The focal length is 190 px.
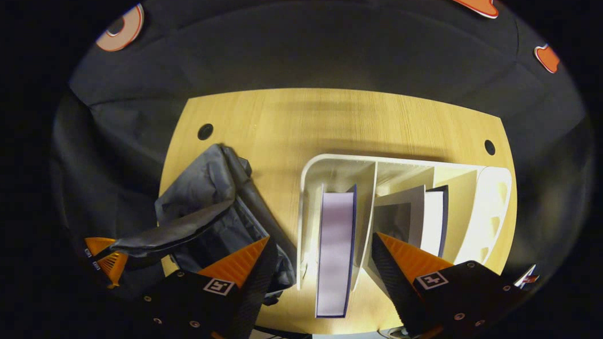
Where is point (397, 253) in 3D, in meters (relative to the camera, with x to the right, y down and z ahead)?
(0.066, 0.068, 0.102)

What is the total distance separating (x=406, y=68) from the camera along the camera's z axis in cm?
31.7

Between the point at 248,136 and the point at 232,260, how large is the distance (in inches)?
16.34

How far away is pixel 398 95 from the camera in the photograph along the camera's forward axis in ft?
1.39

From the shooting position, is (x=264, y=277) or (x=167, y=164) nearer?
(x=264, y=277)

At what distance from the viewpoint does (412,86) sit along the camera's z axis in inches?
15.04

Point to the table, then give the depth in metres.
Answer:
(293,121), 0.460 metres

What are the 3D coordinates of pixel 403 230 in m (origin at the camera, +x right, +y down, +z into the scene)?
(0.109, 0.077, 0.167)

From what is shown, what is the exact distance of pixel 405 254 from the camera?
9.8cm

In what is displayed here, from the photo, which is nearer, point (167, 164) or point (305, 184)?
point (305, 184)

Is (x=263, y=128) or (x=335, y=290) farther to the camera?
(x=263, y=128)

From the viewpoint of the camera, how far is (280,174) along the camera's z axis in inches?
16.97

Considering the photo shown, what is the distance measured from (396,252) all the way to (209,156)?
1.513 ft

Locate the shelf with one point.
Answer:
(307, 184)

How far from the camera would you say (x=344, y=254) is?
5.62 inches

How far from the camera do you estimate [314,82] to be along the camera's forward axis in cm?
44.4

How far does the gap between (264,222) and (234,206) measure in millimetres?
73

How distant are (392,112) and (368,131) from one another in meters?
0.10

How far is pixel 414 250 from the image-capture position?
100 mm
